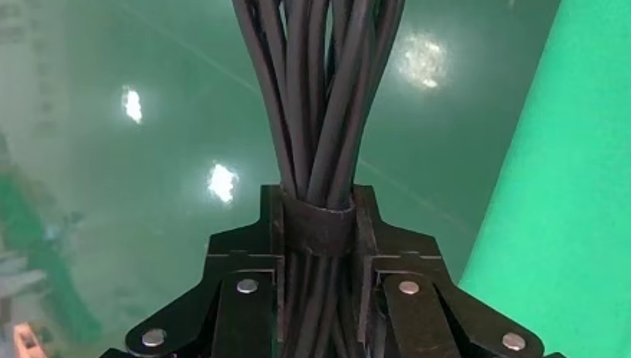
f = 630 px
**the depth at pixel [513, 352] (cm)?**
10.7 cm.

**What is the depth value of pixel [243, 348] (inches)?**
4.0 in.

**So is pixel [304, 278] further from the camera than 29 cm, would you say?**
No.

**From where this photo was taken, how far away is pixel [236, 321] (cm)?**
11.0 cm.

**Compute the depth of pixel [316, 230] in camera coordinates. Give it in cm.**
15.1 cm.

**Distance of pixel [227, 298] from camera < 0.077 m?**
No.

